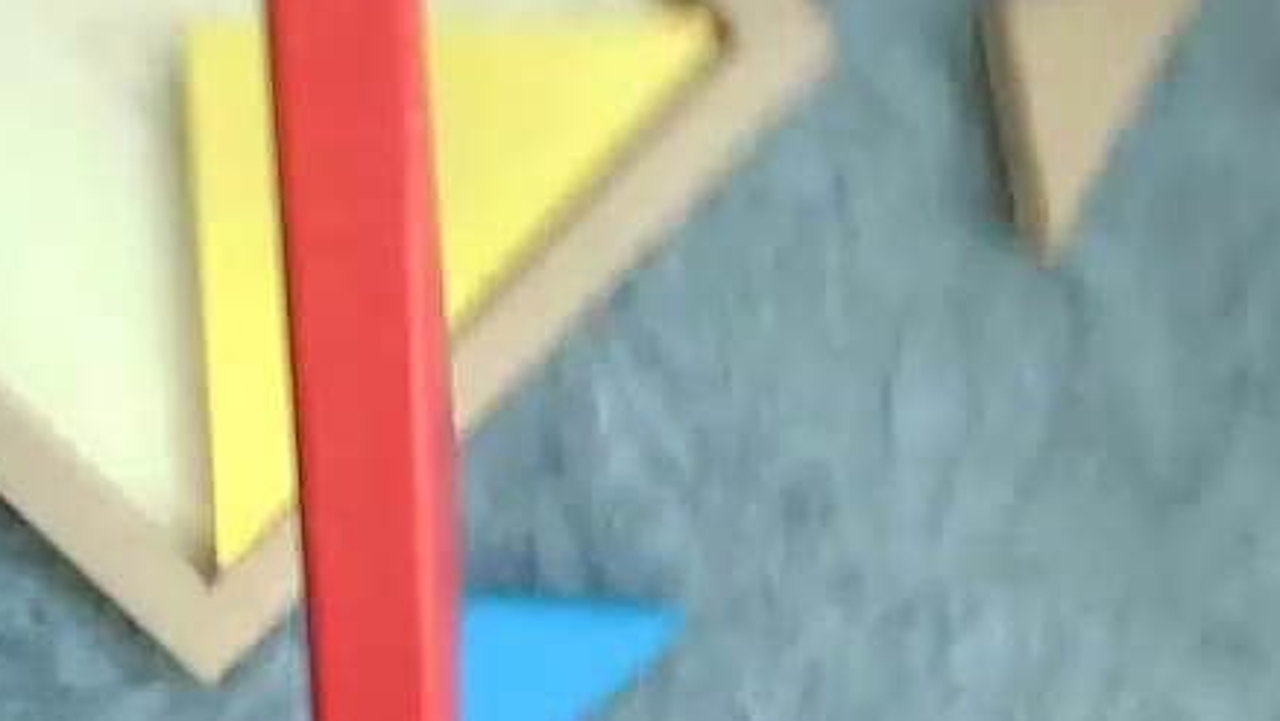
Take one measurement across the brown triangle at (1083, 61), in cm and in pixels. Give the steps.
Real size ≈ 2.6 cm
Endpoints: (986, 7), (1144, 96)
Size in the image = √((1144 - 986)² + (96 - 7)²) = 181 px
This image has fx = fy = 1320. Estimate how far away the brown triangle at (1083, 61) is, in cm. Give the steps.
Distance = focal length · real size / size in the image = 1320 · 2.6 / 181 = 19.0 cm
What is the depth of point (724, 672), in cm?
20.1
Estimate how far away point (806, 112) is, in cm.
18.7
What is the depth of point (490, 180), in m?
0.175
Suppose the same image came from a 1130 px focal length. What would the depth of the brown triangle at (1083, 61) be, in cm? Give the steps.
Distance = focal length · real size / size in the image = 1130 · 2.6 / 181 = 16.2 cm
